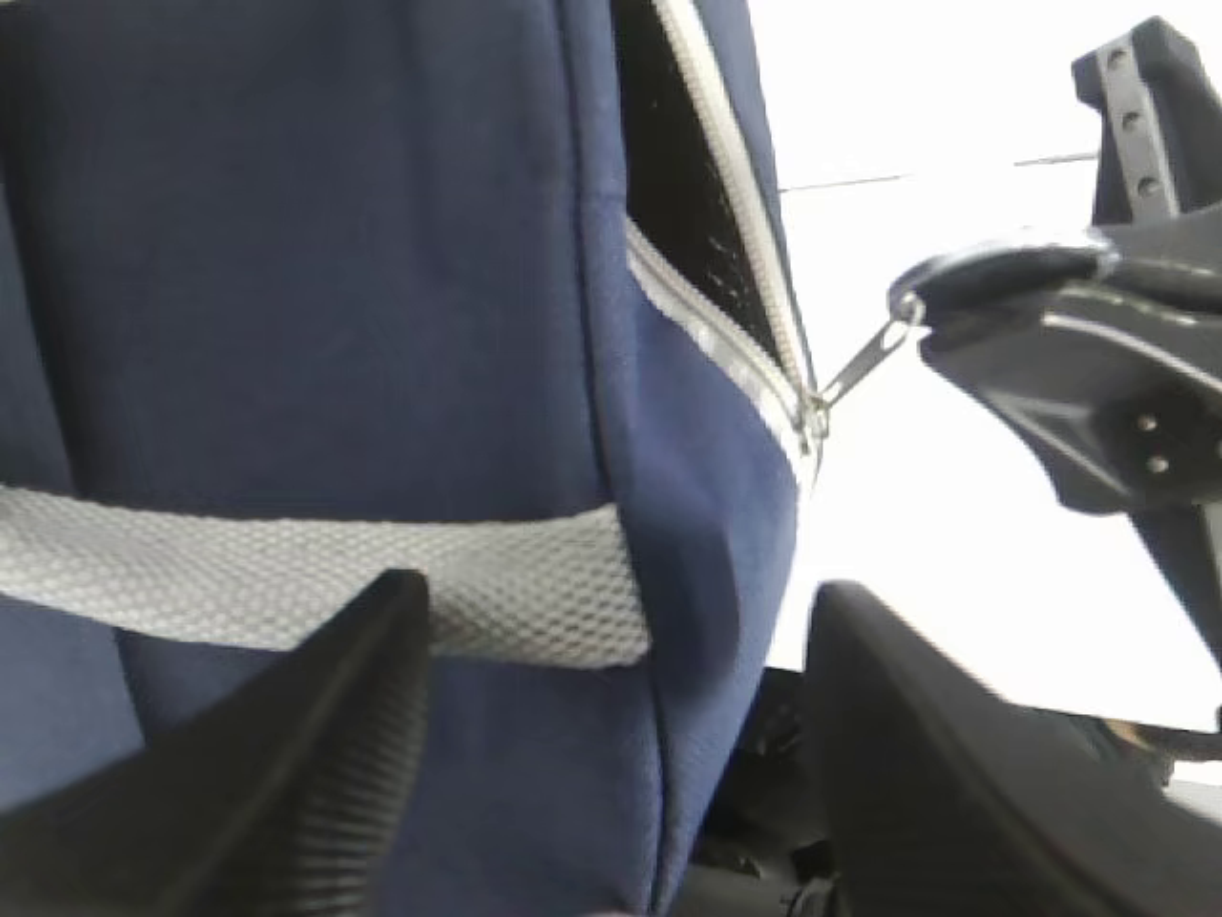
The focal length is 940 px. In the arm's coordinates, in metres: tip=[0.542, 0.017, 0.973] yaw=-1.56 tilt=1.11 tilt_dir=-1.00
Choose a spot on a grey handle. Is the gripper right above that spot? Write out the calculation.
Grey handle: at (289, 575)
Spot straight below the gripper: (523, 693)
Gap right in the image ≈ -0.021 m
Gap up in the image ≈ 0.016 m
Image right, in the arm's axes = (cos(yaw), sin(yaw)) = (cos(-1.56), sin(-1.56)) = (0.011, -1.000)
Image up, in the arm's axes = (-sin(yaw), cos(yaw)) = (1.000, 0.011)
Move = gap right * image right + gap up * image up = -0.021 * (0.011, -1.000) + 0.016 * (1.000, 0.011) = (0.016, 0.021) m
New position = tip + move = (0.542, 0.017) + (0.016, 0.021) = (0.558, 0.038) m
Distance to move = sqrt(0.016^2 + 0.021^2) = 0.026 m
Lined up (within 0.02 m)? 0.026 >= 0.02, so no
